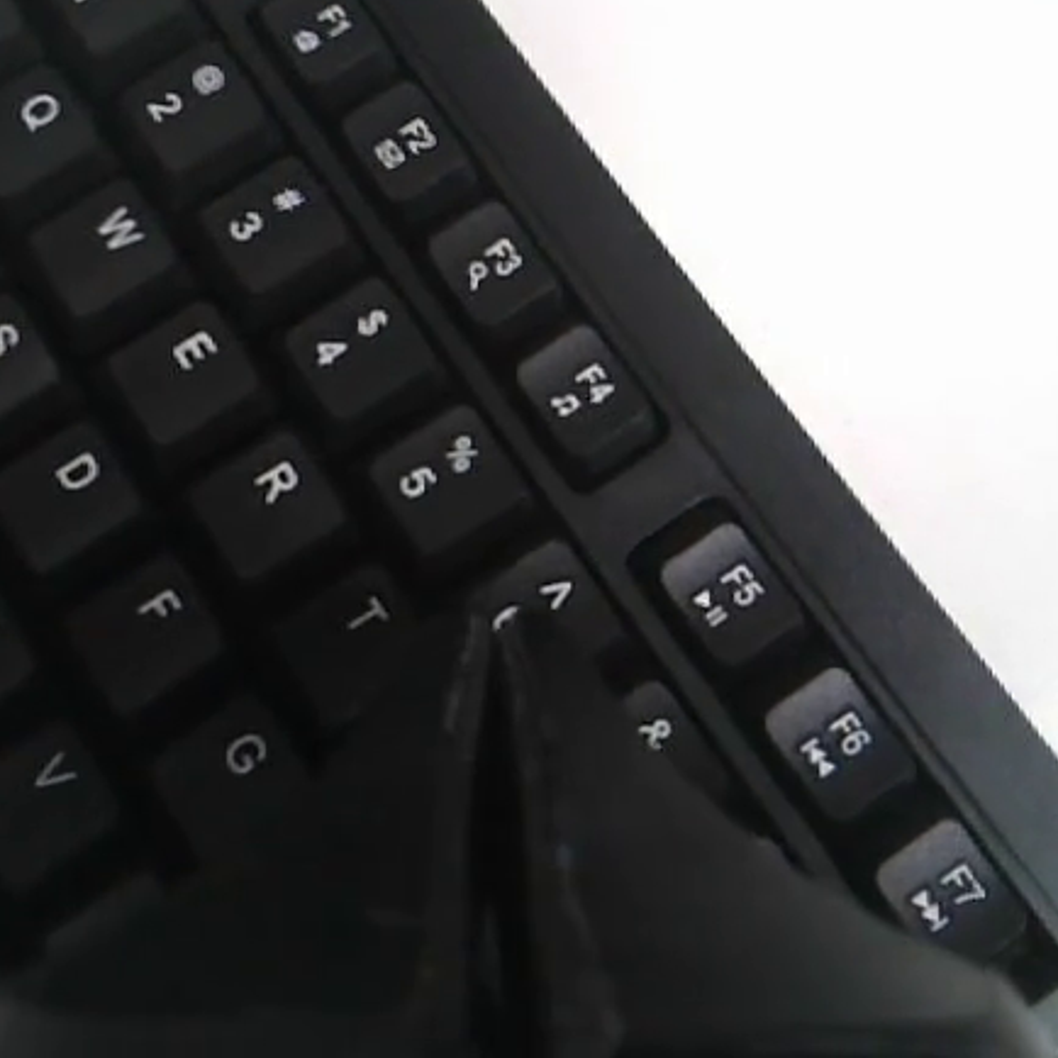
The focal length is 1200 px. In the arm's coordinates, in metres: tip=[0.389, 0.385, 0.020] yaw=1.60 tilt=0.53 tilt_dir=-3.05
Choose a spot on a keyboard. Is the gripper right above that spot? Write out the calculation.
Keyboard: at (188, 325)
Going straight down, the gripper lands at: (490, 750)
Offset right in the picture ≈ -0.037 m
Offset up in the picture ≈ 0.049 m
Picture right, in the arm's axes = (cos(yaw), sin(yaw)) = (cos(1.60), sin(1.60)) = (-0.029, 1.000)
Picture up, in the arm's axes = (-sin(yaw), cos(yaw)) = (-1.000, -0.029)
Move = offset right · picture right + offset up · picture up = -0.037 · (-0.029, 1.000) + 0.049 · (-1.000, -0.029) = (-0.048, -0.038) m
Goal = tip + move = (0.389, 0.385) + (-0.048, -0.038) = (0.341, 0.347) m
Length of the move = √((-0.048)² + (-0.038)²) = 0.061 m
Lined up (within 0.02 m)? 0.061 ≥ 0.02, so no
